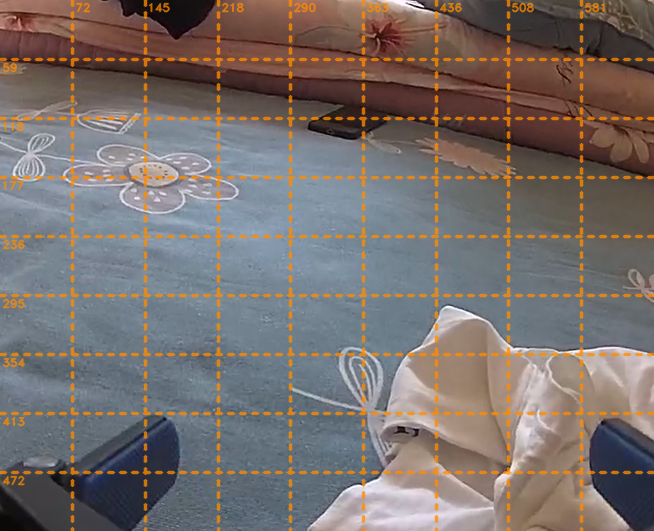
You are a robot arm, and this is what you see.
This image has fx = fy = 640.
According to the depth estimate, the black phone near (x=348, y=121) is 958 millimetres from the camera.
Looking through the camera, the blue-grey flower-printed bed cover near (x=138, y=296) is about 418 millimetres away.
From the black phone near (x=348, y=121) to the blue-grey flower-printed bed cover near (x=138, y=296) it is 612 millimetres.
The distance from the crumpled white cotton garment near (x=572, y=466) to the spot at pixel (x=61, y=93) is 868 millimetres.
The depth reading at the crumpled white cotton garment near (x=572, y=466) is 223 millimetres.
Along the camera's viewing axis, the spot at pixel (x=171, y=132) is 755 millimetres out.
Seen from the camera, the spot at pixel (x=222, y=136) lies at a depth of 773 millimetres.
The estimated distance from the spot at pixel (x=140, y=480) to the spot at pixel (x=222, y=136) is 691 millimetres.
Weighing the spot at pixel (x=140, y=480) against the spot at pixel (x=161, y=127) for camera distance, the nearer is the spot at pixel (x=140, y=480).
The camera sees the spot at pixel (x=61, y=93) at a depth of 857 millimetres.
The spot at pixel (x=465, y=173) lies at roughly 828 millimetres from the camera.
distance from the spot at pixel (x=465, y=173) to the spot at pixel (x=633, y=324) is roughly 373 millimetres
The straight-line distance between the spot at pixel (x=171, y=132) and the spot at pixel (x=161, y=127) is 20 millimetres.
